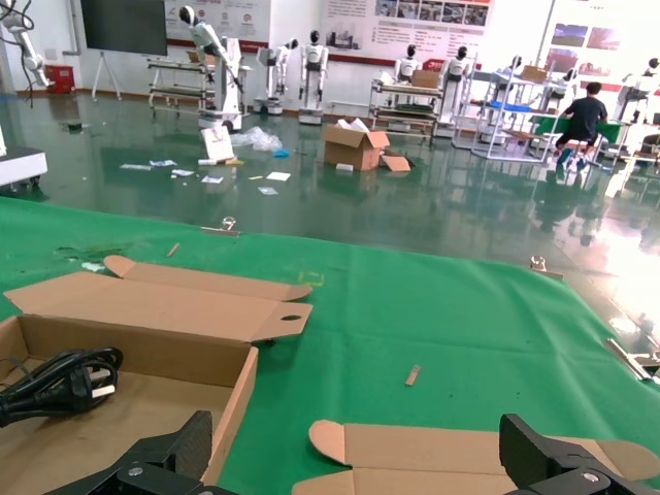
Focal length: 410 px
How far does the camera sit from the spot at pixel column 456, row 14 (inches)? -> ~205.5 in
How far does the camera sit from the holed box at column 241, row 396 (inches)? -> ~13.4 in
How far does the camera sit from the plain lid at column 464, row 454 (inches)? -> ~13.8 in
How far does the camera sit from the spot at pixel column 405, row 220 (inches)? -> ~122.6 in
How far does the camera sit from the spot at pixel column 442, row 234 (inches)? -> ~115.3 in
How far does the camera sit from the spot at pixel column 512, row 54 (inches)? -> ~201.7 in
